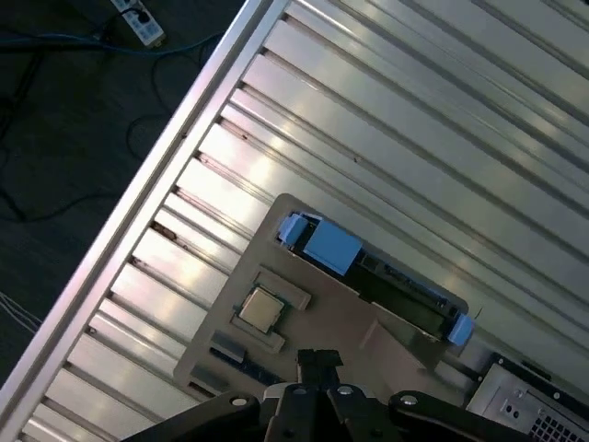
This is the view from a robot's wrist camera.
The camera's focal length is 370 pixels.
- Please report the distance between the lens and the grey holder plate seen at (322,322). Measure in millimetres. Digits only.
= 348
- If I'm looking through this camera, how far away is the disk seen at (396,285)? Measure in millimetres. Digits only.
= 203
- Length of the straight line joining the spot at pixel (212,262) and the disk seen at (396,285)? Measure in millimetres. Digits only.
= 204
